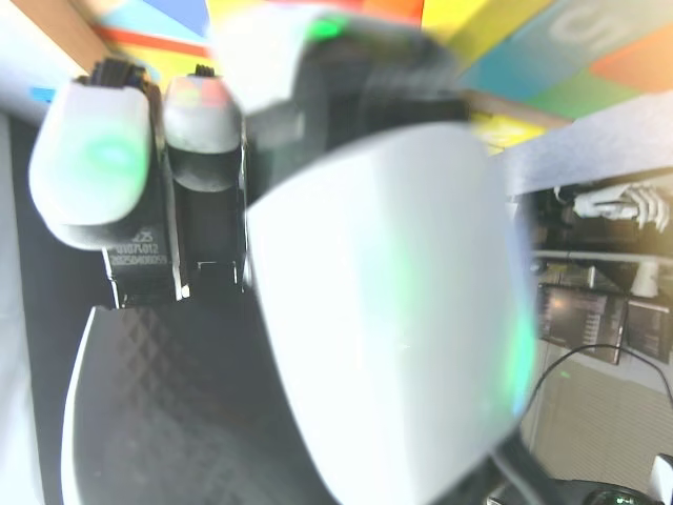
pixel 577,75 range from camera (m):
0.11
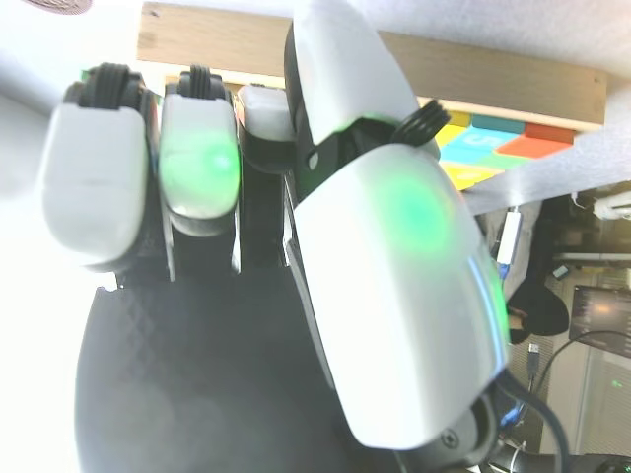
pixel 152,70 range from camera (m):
0.16
